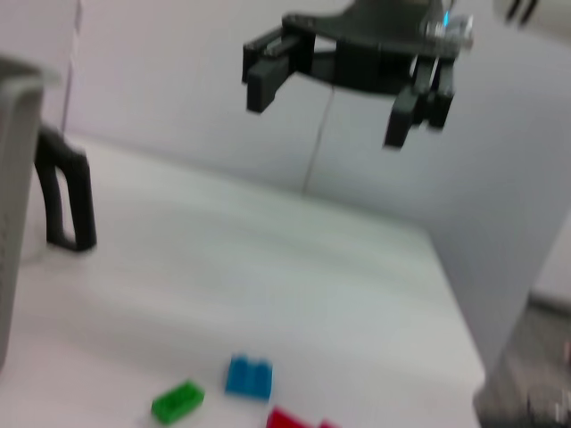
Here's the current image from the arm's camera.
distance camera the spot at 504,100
~77.7 cm

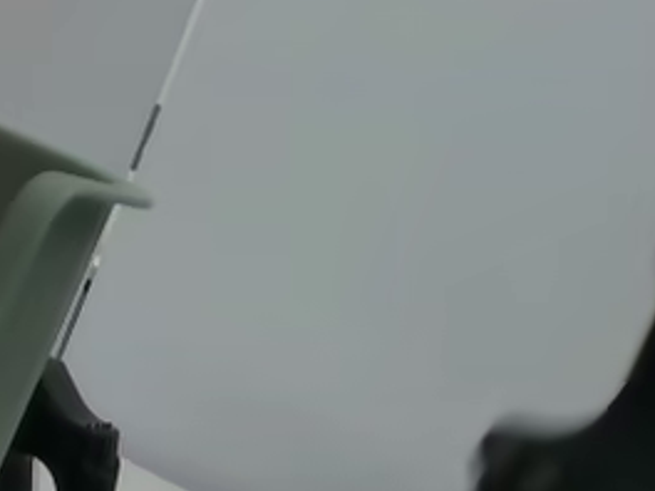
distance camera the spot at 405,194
~85.7 cm

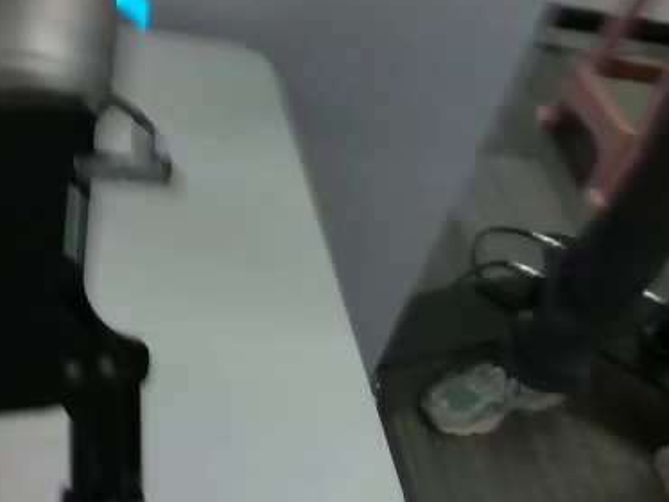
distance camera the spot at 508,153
~231.3 cm

